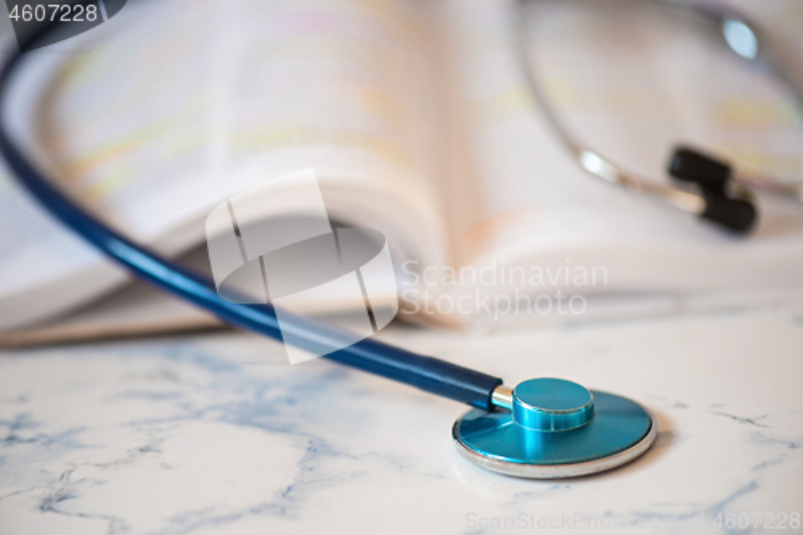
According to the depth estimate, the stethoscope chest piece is 22.1cm from the camera.
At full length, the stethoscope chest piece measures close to 4.5cm.
